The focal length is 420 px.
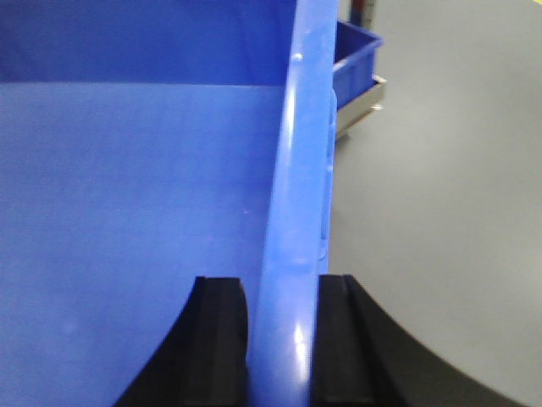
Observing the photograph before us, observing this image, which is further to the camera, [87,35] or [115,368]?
[87,35]

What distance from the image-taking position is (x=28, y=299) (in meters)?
0.315

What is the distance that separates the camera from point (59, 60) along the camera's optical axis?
420 millimetres

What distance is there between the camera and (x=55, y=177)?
1.105 feet

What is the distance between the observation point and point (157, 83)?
35.5cm

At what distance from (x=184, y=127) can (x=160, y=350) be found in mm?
262

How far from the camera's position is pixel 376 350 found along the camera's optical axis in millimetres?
78

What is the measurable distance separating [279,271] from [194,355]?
36 mm

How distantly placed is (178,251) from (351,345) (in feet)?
0.707

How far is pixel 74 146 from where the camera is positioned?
34.1 centimetres

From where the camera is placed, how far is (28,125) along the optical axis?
367 millimetres

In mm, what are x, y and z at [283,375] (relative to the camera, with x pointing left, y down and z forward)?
(-3, 40, 90)

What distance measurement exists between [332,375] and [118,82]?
0.348 meters

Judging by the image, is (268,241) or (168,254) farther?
(168,254)

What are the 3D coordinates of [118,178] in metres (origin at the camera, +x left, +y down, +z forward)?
(0.115, -0.007, 0.315)

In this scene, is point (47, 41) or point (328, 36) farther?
point (47, 41)

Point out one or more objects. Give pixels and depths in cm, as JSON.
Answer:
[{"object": "blue bin", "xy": [128, 187], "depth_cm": 30.9}]

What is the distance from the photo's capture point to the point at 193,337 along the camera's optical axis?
8.8 cm
